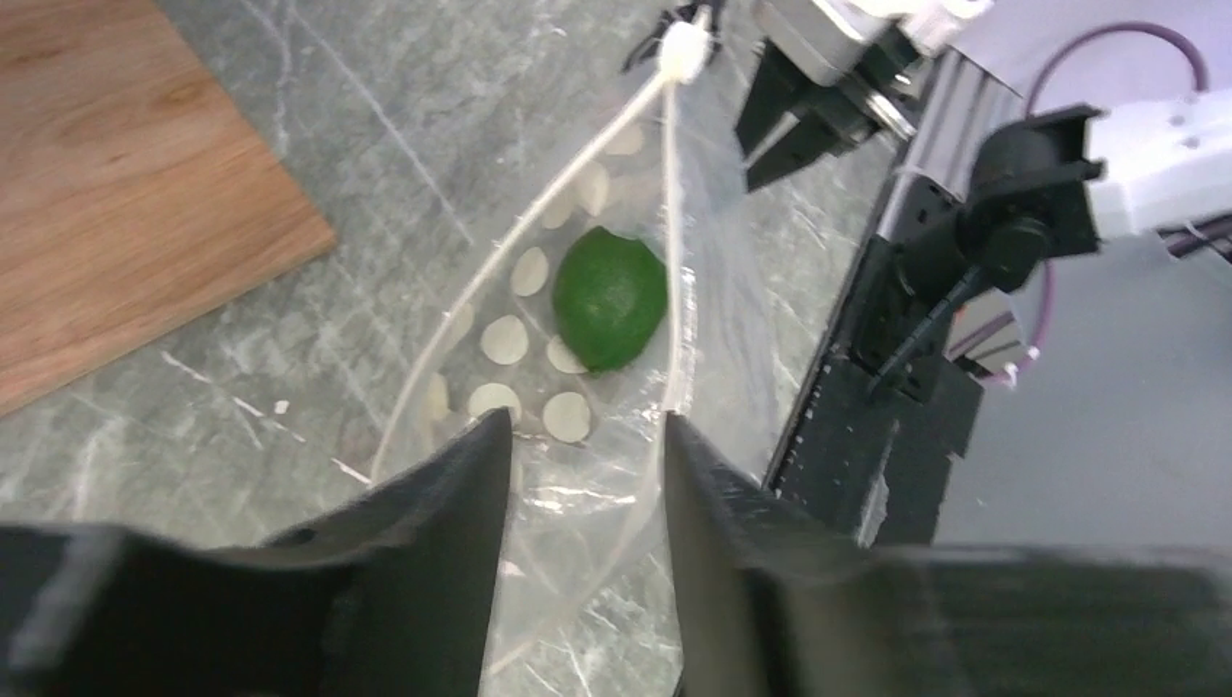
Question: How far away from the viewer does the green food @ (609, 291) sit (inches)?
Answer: It's 13.7in away.

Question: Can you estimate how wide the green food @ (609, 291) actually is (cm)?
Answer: Close to 7.1cm.

